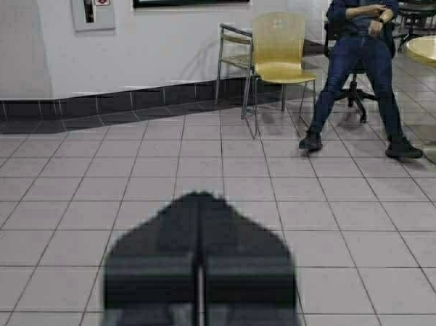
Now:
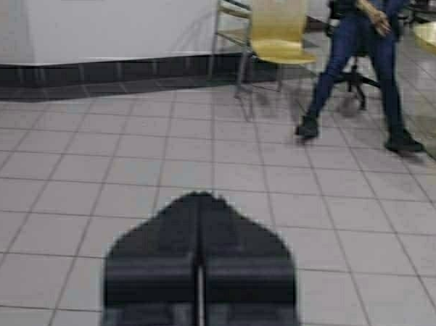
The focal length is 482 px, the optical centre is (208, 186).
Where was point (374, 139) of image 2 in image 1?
[376, 148]
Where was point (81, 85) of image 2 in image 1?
[97, 116]
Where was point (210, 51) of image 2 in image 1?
[216, 77]
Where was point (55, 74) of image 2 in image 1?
[72, 106]
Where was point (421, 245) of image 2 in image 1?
[422, 240]
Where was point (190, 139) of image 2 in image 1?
[200, 158]
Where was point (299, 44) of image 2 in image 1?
[300, 65]
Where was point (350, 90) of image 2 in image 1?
[350, 106]
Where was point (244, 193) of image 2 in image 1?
[253, 203]
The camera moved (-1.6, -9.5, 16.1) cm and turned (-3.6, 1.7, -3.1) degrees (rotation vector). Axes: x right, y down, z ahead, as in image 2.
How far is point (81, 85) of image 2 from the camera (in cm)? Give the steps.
Same point in image 1: (97, 116)
Lens distortion: small
Without the rotation = (97, 116) rotated by (3.6, -1.7, 3.1) degrees = (85, 78)
Shift in y = 78 - 85 = -7 px, too small to triangulate
Estimated depth ~ 336.8 cm
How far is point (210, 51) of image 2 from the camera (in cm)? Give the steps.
Same point in image 1: (216, 77)
Lens distortion: small
Without the rotation = (216, 77) rotated by (3.6, -1.7, 3.1) degrees = (209, 45)
Shift in y = 45 - 51 = -6 px, too small to triangulate
Estimated depth ~ 356.6 cm
